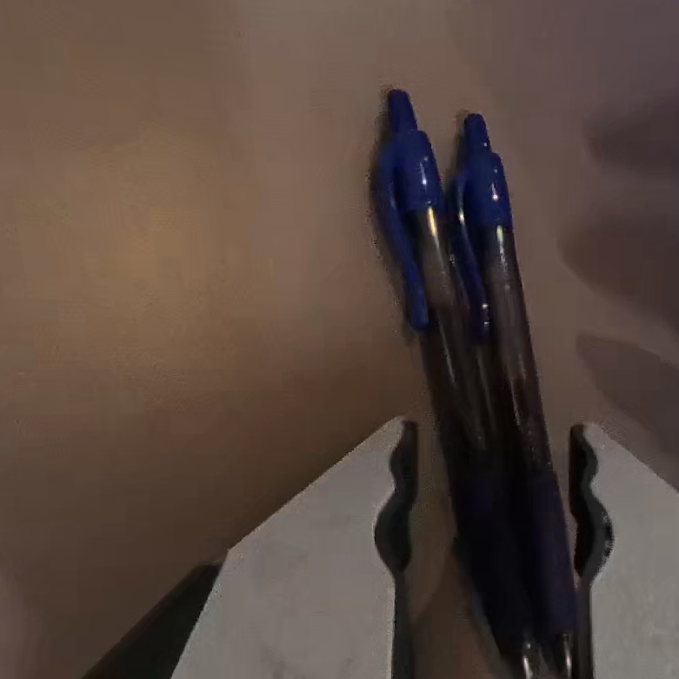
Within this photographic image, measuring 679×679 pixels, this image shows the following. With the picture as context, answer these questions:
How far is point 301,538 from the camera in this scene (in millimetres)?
98

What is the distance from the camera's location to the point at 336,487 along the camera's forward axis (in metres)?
0.110

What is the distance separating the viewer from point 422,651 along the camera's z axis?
0.147 m

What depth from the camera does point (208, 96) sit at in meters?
0.169

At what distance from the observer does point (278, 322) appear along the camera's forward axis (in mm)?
159

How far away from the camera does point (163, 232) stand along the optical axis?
0.158 metres

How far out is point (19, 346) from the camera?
14.3 centimetres
